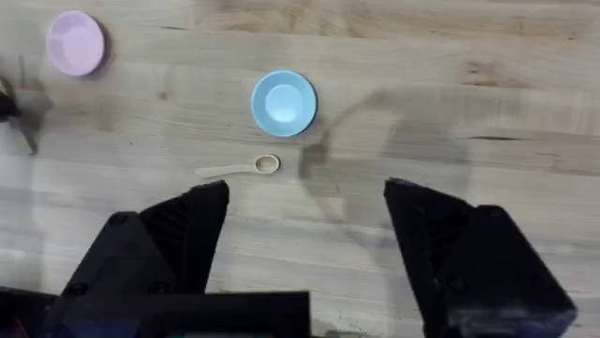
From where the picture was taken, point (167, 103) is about 439 mm away.
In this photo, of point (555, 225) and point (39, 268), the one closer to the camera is point (555, 225).
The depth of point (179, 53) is 429 mm.
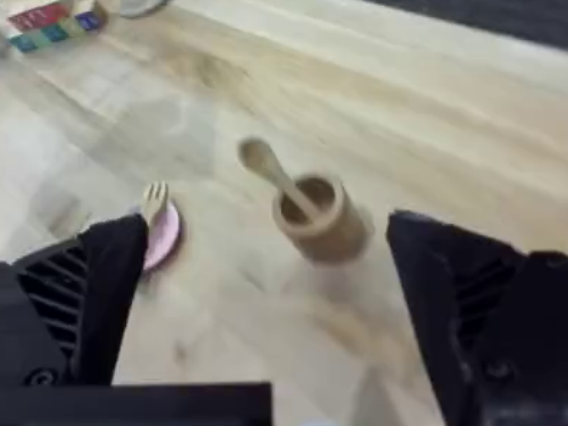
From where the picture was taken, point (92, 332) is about 135 mm away.
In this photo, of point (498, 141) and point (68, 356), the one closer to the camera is point (68, 356).
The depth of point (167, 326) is 457 mm.
